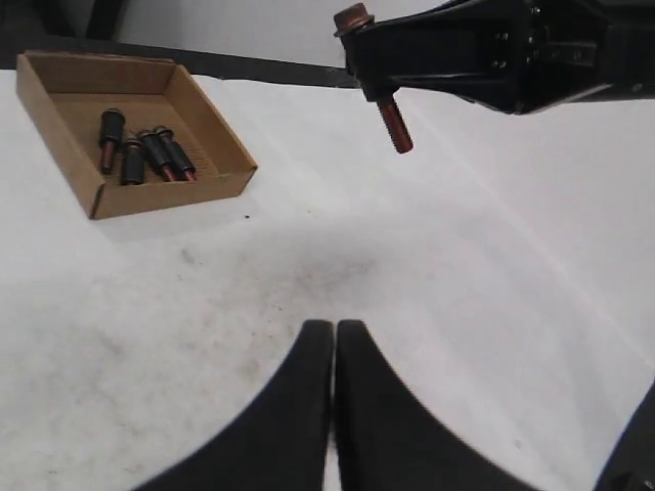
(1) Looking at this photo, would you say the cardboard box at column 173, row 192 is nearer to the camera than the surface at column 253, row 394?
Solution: Nope
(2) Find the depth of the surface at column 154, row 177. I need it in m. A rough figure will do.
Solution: 0.45 metres
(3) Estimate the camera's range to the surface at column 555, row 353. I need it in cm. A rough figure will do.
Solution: 59 centimetres
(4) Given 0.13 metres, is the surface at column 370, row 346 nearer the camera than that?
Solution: Yep
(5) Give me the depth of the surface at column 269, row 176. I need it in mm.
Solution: 547 millimetres
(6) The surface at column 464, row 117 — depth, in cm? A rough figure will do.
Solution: 82 centimetres
